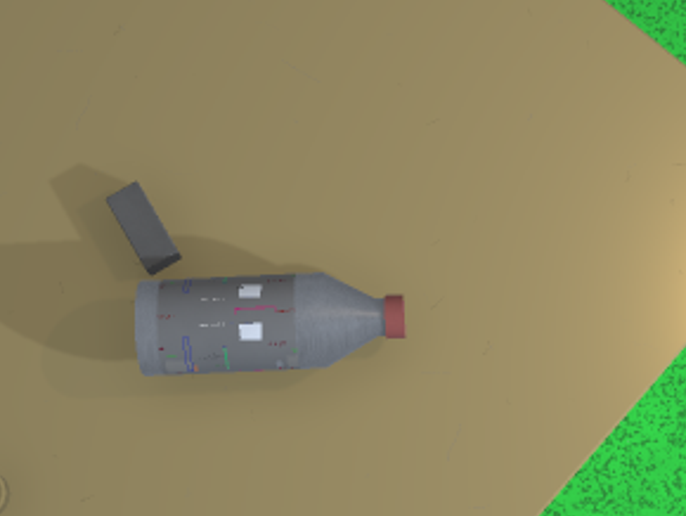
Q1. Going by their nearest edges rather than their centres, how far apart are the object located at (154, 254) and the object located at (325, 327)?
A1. 1.2 centimeters

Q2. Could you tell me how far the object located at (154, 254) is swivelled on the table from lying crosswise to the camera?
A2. 60°

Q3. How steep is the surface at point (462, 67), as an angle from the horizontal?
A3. 0°

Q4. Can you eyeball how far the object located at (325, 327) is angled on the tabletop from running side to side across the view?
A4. 2°

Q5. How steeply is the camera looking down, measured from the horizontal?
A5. 77°

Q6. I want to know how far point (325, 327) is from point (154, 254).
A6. 14.2 centimeters

